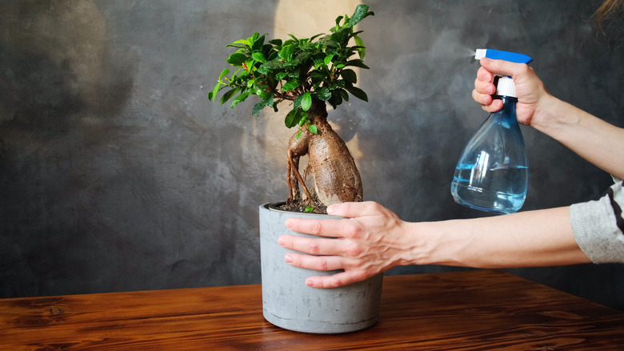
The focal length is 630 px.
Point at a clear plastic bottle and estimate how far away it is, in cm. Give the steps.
Pixel: (495, 151)
Edge pixels: (487, 211), (508, 52)
Span in pixels = sqrt((508 - 487)^2 + (211 - 52)^2) = 160 px
Real span ≈ 23.3 cm
Distance from the camera = focal length * real span / span in pixels = 630 * 23.3 / 160 = 91.7 cm
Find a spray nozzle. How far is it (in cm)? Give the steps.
Pixel: (503, 80)
Edge pixels: (495, 50), (515, 97)
Span in pixels = sqrt((515 - 495)^2 + (97 - 50)^2) = 51 px
Real span ≈ 7.4 cm
Distance from the camera = focal length * real span / span in pixels = 630 * 7.4 / 51 = 91.4 cm
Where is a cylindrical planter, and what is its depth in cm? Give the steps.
Pixel: (306, 298)
Edge pixels: (260, 242), (362, 328)
Span in pixels = sqrt((362 - 260)^2 + (328 - 242)^2) = 133 px
Real span ≈ 18.8 cm
Distance from the camera = focal length * real span / span in pixels = 630 * 18.8 / 133 = 89.1 cm
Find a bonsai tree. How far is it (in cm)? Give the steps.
Pixel: (306, 101)
Edge pixels: (290, 35), (328, 205)
Span in pixels = sqrt((328 - 290)^2 + (205 - 35)^2) = 174 px
Real span ≈ 26.5 cm
Distance from the camera = focal length * real span / span in pixels = 630 * 26.5 / 174 = 95.9 cm
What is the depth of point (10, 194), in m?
1.31
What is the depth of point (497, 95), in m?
0.93
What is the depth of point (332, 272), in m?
0.86
